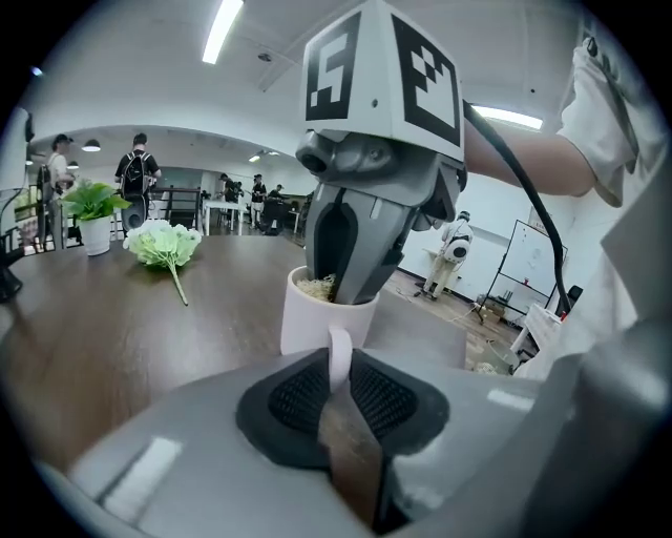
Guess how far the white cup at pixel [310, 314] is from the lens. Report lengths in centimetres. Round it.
From the lens, the white cup at pixel [310, 314] is about 10 cm away.

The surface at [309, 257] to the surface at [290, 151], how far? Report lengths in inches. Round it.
The direct distance between the surface at [309, 257] and the surface at [290, 151] works out to 161 in.

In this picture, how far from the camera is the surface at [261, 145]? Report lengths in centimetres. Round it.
Seen from the camera, the surface at [261, 145] lies at a depth of 258 cm.

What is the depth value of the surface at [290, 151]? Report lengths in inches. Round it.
The distance from the camera to the surface at [290, 151] is 119 in.

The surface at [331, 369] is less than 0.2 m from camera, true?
Yes.

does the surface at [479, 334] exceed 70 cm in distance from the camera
Yes.

